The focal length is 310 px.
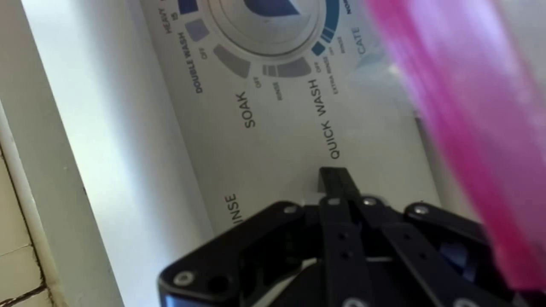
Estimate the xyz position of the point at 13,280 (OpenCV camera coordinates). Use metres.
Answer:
(-0.247, 0.119, 0.295)

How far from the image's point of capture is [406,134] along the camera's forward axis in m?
0.205

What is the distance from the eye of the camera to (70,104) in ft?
0.539

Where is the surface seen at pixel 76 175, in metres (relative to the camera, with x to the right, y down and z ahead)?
(-0.199, 0.021, 0.312)

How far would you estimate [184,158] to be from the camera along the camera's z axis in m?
0.154

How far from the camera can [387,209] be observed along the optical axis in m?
0.123

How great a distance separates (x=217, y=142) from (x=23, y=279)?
0.919ft

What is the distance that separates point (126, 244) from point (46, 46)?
11.3cm

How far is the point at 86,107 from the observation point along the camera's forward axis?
15.3 centimetres

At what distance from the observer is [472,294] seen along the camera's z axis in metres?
0.072

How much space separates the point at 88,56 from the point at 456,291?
0.165m

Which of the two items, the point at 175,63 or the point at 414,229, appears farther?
the point at 175,63

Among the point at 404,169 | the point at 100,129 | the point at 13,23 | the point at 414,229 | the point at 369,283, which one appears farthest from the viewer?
the point at 13,23

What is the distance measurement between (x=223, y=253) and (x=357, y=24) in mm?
163

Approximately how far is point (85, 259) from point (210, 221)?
0.214m

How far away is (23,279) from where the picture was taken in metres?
0.300

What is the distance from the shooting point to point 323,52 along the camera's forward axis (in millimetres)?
183

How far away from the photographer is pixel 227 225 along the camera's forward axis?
6.56 inches

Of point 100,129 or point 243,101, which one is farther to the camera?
point 243,101

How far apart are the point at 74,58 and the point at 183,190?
0.081 meters

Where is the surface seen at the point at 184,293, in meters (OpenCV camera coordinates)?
(-0.023, 0.036, 0.080)

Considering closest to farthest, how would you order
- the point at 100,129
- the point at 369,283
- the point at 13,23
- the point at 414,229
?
1. the point at 369,283
2. the point at 414,229
3. the point at 100,129
4. the point at 13,23

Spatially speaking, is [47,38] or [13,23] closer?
[47,38]
